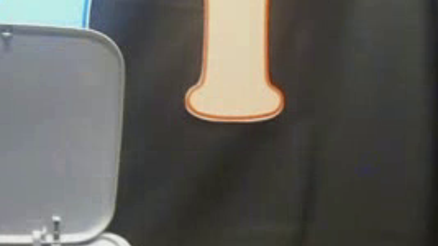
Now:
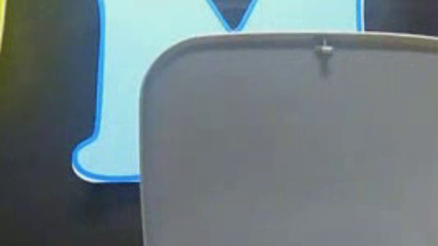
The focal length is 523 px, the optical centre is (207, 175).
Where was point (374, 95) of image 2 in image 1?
[36, 73]
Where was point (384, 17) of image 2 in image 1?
[107, 8]
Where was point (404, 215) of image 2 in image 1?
[57, 155]
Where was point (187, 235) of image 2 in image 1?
out of view
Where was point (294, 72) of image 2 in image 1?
out of view
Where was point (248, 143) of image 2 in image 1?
out of view
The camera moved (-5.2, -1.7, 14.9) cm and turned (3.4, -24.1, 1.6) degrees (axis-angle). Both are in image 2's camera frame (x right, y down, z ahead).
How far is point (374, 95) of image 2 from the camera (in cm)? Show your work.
Same point in image 1: (36, 73)
Lens distortion: too large to triangulate
Depth ≈ 25.8 cm
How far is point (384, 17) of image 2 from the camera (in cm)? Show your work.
Same point in image 1: (107, 8)
Lens distortion: too large to triangulate
Depth ≈ 53.4 cm
